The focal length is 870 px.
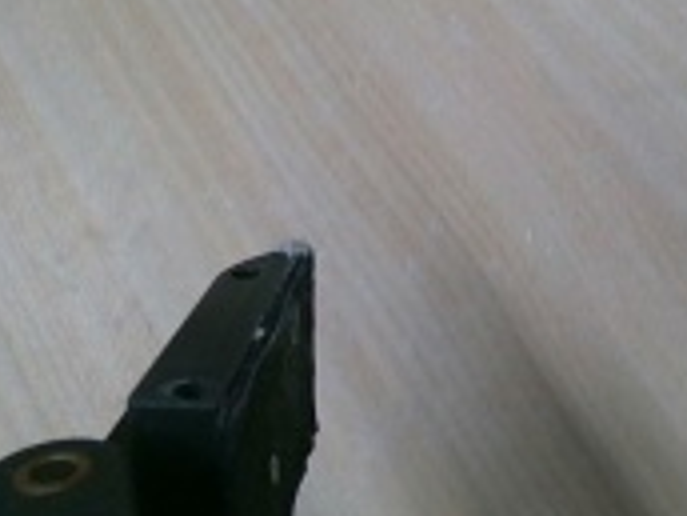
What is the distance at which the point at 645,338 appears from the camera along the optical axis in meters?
0.135

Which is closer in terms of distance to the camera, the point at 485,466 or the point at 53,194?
the point at 485,466

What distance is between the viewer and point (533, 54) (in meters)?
0.148

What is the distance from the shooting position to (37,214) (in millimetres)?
164

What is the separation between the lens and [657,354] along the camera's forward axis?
13.4 centimetres

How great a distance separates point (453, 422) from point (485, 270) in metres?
0.025

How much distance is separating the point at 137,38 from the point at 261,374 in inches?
4.21

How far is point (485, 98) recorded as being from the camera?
149 millimetres

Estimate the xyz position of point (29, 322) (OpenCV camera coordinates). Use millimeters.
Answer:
(-54, 11, 159)

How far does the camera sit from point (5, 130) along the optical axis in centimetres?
16.9

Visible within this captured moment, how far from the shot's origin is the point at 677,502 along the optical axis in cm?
12.8

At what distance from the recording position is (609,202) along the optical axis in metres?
0.140

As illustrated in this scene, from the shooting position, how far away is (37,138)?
167 mm

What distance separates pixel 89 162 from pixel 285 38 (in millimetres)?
42

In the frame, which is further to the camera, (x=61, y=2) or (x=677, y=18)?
(x=61, y=2)

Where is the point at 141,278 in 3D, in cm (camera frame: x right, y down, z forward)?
(-3.5, 0.3, 15.6)

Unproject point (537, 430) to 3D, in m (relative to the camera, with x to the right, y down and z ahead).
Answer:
(0.031, 0.027, 0.135)

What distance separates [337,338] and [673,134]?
6.5 cm

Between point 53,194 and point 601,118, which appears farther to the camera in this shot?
point 53,194

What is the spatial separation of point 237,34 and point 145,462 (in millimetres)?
108

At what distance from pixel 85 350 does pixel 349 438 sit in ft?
0.161
